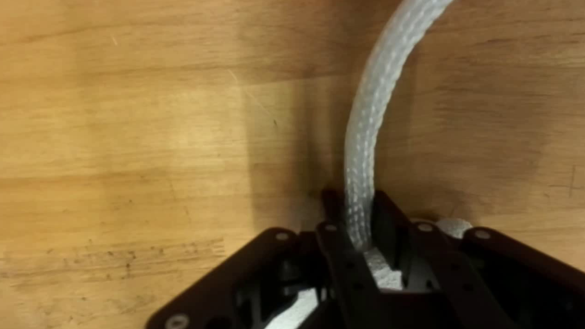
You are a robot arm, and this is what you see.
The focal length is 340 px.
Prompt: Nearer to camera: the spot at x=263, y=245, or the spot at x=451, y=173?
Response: spot at x=263, y=245

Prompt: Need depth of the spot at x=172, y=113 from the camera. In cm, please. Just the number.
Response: 16.2

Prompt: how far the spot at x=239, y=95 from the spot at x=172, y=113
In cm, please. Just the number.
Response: 3.4

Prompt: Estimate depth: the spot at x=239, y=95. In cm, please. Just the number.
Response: 15.7

